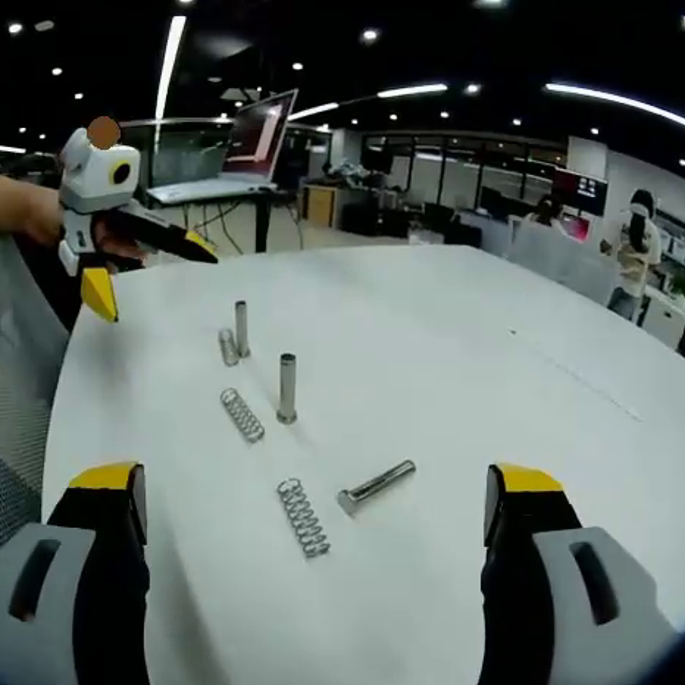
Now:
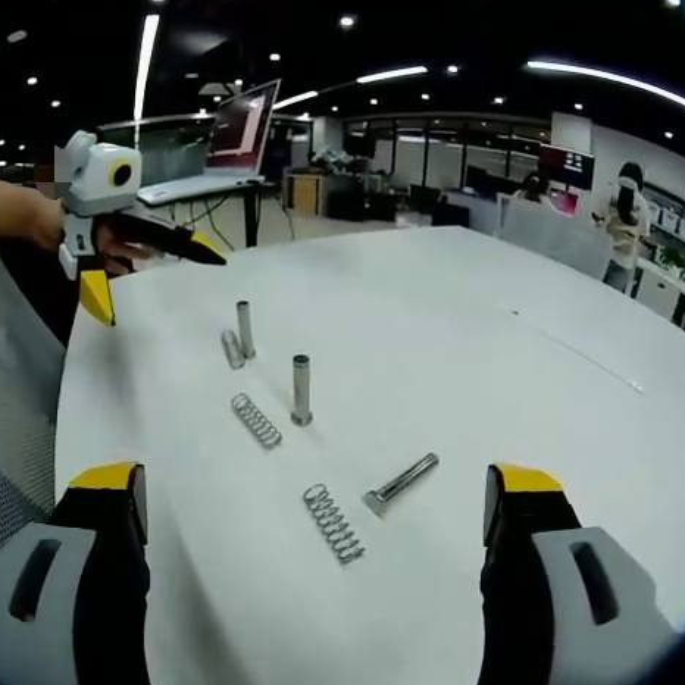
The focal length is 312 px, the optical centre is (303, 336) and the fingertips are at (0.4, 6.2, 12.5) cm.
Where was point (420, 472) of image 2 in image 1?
[395, 476]
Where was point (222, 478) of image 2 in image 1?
[205, 467]
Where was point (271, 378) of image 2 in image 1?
[262, 377]
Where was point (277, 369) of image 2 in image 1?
[268, 368]
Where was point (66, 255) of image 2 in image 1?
[67, 251]
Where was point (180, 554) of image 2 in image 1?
[169, 549]
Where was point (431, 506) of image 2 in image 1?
[405, 510]
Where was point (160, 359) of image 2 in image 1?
[157, 354]
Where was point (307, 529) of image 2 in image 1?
[279, 523]
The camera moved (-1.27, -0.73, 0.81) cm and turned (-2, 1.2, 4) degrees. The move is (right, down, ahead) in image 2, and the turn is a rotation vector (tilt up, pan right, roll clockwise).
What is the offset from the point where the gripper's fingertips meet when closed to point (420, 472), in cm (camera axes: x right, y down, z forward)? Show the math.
Match in image 1: (395, 476)
Lens distortion: too large to triangulate
Depth ≈ 18.4 cm
Right of the camera ≈ 7.8 cm
Down from the camera ≈ 9.1 cm
Offset = (right, down, depth) - fingertips = (7.8, 9.1, 18.4) - (0.4, 6.2, 12.5) = (7.4, 2.9, 5.9) cm
Between the fingers? no
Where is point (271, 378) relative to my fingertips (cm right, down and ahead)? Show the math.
Match in image 1: (262, 377)
Lens distortion: small
Without the rotation = (262, 377) rotated by (2, -1.2, -4) degrees = (258, 369)
Disparity in x = 258 - 271 = -13 px
Pixels from centre = 258 - 303 = -45 px
Depth = (focal length × move right - pixels from centre × move ahead) / disparity = (312 × (-1.27) - (-45) × 0.81) / (-13) = (-396.24 - (-36.45)) / (-13) = -359.79 / (-13) = 27.7 cm
Right of the camera = (x - centre x) × depth / focal length = (271 - 303) × 27.7 / 312 = -2.8 cm
Down from the camera = (y - centre y) × depth / focal length = (378 - 336) × 27.7 / 312 = 3.7 cm
Offset = (right, down, depth) - fingertips = (-2.8, 3.7, 27.7) - (0.4, 6.2, 12.5) = (-3.2, -2.5, 15.2) cm
Between the fingers? no
